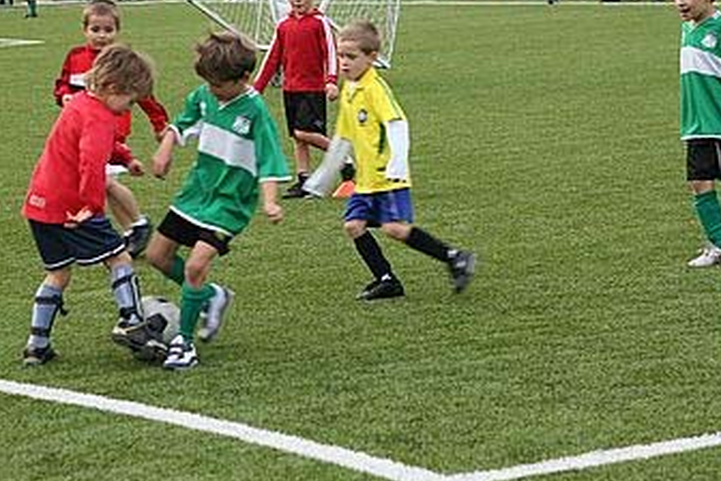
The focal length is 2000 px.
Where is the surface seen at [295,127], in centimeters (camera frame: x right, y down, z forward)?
(-46, -79, 1401)

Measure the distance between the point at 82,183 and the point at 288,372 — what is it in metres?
1.14

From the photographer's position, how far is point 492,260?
425 inches

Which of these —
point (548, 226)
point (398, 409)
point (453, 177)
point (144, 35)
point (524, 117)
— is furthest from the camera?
point (144, 35)

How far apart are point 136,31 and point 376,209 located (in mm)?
26084

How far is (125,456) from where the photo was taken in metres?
6.93

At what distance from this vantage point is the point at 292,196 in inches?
542

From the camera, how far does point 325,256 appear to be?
1121 centimetres

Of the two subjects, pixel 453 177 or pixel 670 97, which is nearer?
pixel 453 177

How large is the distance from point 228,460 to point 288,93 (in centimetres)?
723

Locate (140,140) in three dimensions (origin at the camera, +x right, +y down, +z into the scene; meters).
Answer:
(-1.94, -0.88, 17.59)

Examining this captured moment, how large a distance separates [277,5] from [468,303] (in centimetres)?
902

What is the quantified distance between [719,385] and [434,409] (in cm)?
113

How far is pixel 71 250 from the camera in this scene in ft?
27.6

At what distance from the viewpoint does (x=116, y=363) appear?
8.54 m

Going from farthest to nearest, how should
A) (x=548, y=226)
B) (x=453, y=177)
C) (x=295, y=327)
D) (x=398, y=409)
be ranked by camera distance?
1. (x=453, y=177)
2. (x=548, y=226)
3. (x=295, y=327)
4. (x=398, y=409)

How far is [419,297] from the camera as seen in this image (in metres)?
9.90

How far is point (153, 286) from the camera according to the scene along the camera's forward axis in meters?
10.5

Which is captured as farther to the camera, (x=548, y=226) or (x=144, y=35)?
(x=144, y=35)

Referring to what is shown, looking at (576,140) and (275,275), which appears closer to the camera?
(275,275)

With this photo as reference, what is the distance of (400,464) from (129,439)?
1.07 meters

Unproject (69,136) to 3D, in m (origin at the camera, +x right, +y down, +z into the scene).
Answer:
(-1.22, -0.43, 8.33)

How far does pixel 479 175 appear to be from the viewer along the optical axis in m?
14.4
